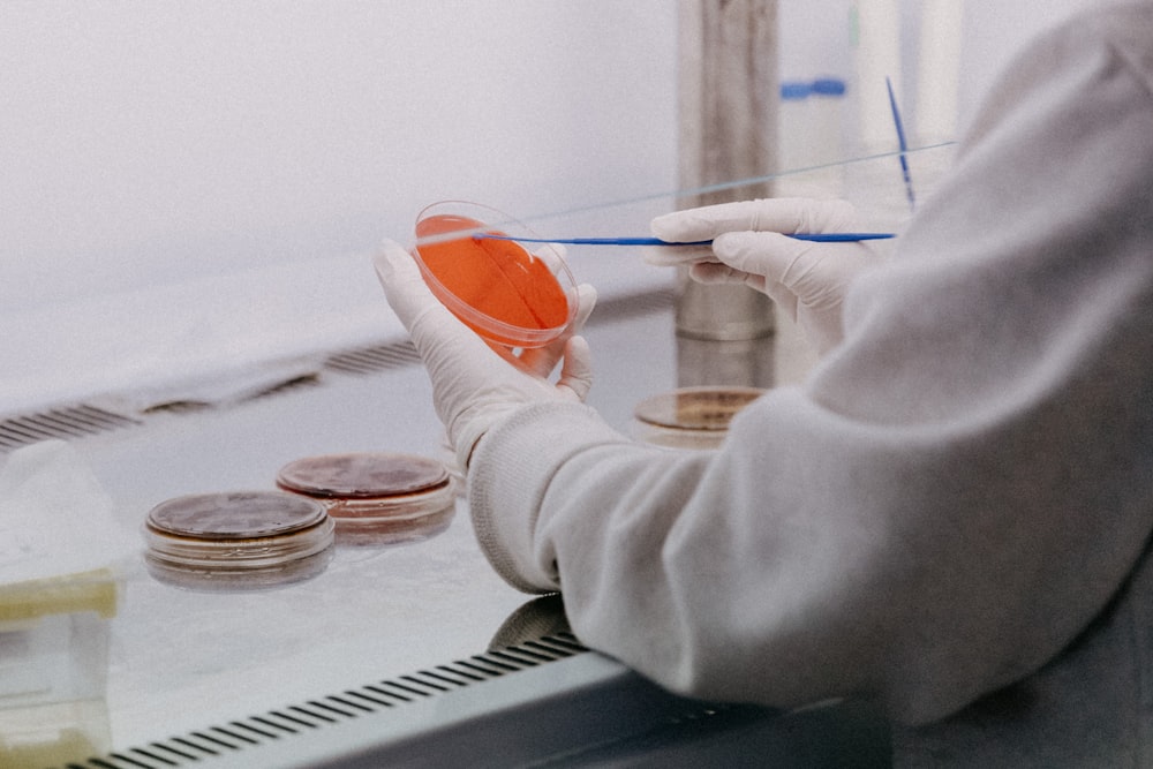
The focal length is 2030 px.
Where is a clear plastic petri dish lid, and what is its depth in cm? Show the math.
Pixel: (236, 540)
Edge pixels: (147, 542), (333, 535)
Size in the image = √((333 − 147)² + (542 − 535)²) = 186 px
Real size ≈ 9.2 cm
Distance = focal length × real size ÷ size in the image = 2030 × 9.2 ÷ 186 = 100.4 cm
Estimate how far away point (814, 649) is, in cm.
85.0
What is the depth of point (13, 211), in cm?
126.1
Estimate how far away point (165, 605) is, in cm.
96.3
